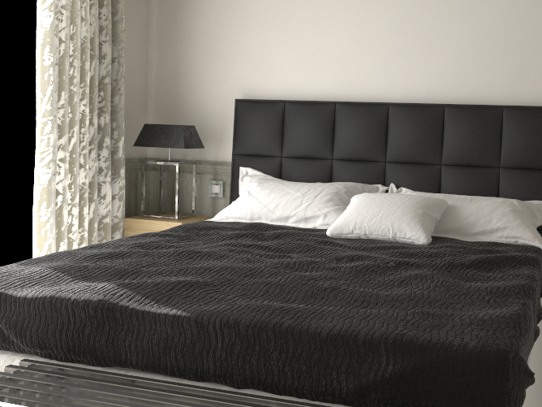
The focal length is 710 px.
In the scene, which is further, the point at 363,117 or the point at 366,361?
the point at 363,117

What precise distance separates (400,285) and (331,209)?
1.69 m

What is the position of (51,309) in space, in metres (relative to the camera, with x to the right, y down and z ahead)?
(-0.78, 0.38, 2.66)

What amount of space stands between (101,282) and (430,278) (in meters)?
1.35

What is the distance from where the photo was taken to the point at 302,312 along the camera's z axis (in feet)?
8.08

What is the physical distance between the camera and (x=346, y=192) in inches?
187

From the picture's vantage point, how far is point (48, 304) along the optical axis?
8.77 feet

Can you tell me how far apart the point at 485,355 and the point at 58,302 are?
1.52 m

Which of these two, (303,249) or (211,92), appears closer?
(303,249)

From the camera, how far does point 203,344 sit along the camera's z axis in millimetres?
2439

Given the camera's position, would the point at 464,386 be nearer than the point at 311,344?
Yes

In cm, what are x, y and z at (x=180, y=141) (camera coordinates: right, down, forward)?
(-65, -45, 521)

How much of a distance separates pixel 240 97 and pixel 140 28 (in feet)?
3.22

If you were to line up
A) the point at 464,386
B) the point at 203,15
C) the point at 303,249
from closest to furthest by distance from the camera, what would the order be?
1. the point at 464,386
2. the point at 303,249
3. the point at 203,15

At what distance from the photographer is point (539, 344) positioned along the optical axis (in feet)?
10.5

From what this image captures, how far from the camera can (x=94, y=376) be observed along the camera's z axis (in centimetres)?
252

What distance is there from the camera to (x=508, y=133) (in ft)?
15.1

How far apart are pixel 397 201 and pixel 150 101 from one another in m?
2.51

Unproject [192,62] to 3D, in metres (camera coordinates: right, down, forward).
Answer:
(-0.61, -1.11, 5.64)

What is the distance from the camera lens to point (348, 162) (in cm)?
506

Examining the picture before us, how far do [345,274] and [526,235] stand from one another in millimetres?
1525

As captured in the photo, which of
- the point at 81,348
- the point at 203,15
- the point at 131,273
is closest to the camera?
the point at 81,348

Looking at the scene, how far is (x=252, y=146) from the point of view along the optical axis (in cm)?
534
